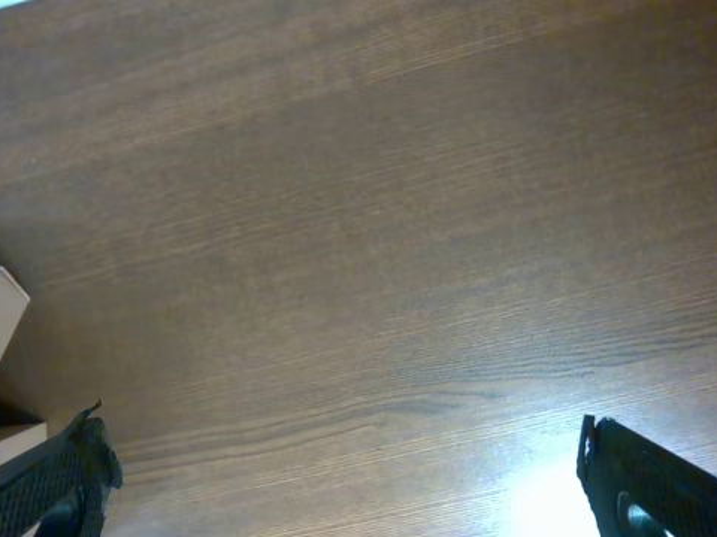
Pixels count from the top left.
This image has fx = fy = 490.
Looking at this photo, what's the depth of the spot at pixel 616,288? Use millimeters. 393 millimeters
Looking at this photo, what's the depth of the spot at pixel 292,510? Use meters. 0.39 meters
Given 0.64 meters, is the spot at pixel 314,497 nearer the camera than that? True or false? true
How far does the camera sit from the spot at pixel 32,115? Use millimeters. 408 millimeters
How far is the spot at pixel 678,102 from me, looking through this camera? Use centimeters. 40 centimeters
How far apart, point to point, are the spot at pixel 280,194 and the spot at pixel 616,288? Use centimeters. 28 centimeters
